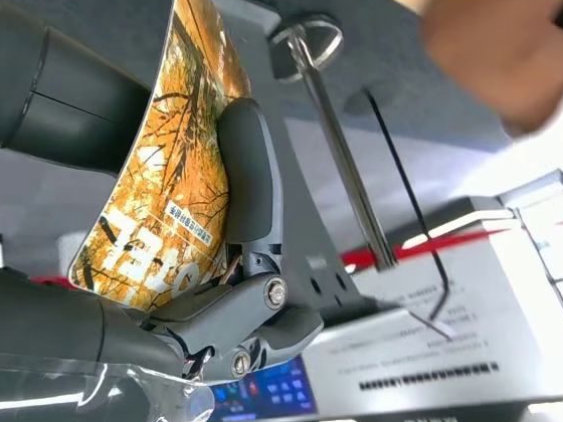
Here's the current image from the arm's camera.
Is the point at (490, 1) at less than 0.3 m from the camera? True or false?
Answer: False.
depth of the point at (94, 37)
Measure in m. Tell me briefly.
Answer: Depth: 1.4 m.
How far from the camera would you say the point at (521, 46) is? Measure in m. Tell me briefly.
Answer: Roughly 0.5 m from the viewpoint.
